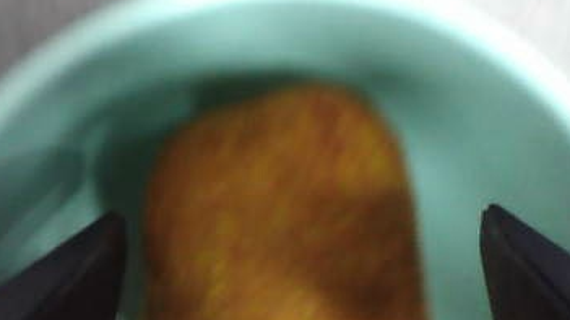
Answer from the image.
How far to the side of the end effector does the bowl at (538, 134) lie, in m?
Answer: 0.039 to the right
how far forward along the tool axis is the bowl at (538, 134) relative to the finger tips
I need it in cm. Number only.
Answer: 0.9
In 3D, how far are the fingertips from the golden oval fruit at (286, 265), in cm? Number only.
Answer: 0.7
